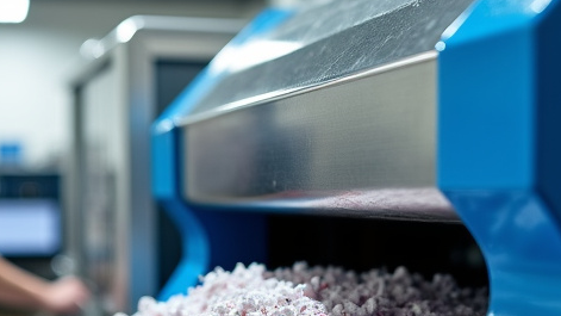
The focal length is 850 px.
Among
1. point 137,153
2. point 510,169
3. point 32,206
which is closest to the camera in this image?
point 510,169

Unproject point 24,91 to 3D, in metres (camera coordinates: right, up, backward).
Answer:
(-2.75, 0.72, -9.01)

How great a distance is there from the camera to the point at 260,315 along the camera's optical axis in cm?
79

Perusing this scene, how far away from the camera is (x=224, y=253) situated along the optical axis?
126 centimetres

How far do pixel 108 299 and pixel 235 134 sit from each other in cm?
111

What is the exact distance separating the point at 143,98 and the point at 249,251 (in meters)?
0.57

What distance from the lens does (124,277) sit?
172cm

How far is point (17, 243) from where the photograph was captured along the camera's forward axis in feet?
16.1

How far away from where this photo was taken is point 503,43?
545mm

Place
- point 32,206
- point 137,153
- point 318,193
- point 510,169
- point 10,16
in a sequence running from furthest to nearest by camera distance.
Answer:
point 10,16, point 32,206, point 137,153, point 318,193, point 510,169

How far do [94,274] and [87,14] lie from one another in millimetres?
7488

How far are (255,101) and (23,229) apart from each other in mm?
4322

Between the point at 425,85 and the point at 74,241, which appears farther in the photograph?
the point at 74,241

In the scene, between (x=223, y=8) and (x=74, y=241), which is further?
(x=223, y=8)

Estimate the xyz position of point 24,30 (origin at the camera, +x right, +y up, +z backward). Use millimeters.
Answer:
(-2760, 1372, -9088)

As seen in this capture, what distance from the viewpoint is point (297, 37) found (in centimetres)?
107

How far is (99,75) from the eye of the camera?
2.08 m

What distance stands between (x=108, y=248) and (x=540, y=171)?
1.51 metres

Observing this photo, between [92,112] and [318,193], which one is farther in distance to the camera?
[92,112]

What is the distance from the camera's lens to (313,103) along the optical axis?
773 mm

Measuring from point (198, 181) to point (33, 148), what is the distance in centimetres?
822

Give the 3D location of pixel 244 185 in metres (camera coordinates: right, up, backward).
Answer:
(-0.04, -0.03, -0.96)

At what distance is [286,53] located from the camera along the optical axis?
1.02 meters
